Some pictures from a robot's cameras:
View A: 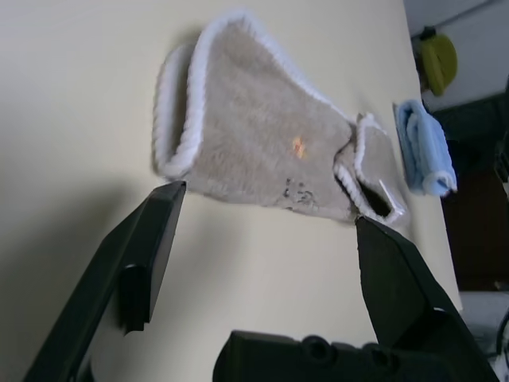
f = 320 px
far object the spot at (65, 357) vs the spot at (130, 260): the spot at (130, 260)
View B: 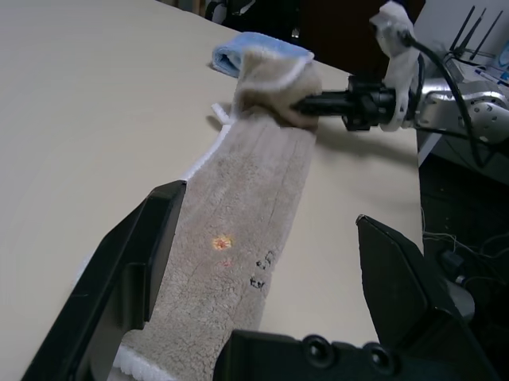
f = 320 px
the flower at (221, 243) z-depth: 10.1 inches
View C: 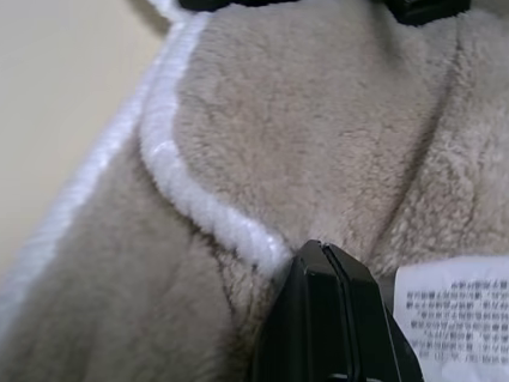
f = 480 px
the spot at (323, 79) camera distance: 8.9 inches
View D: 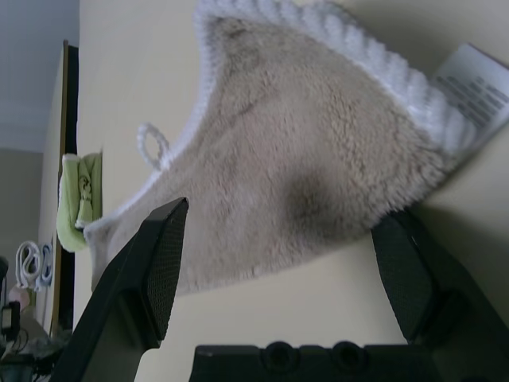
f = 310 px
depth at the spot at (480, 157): 4.3 inches
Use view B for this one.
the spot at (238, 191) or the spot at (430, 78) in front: the spot at (238, 191)
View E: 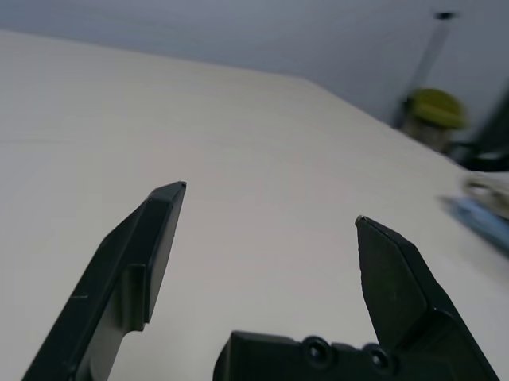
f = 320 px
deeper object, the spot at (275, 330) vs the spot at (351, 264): the spot at (351, 264)
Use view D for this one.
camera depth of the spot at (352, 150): 5.1 inches
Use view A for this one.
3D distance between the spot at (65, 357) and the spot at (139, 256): 1.2 inches
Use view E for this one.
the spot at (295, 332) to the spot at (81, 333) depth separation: 5.5 inches
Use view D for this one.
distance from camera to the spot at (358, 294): 5.6 inches
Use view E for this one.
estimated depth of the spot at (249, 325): 7.6 inches
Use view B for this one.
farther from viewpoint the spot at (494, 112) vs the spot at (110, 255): the spot at (494, 112)
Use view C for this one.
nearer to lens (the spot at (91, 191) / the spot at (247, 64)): the spot at (91, 191)
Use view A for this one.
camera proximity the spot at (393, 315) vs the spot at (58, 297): the spot at (393, 315)
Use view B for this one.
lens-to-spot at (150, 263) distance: 3.0 inches
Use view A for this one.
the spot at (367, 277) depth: 4.3 inches
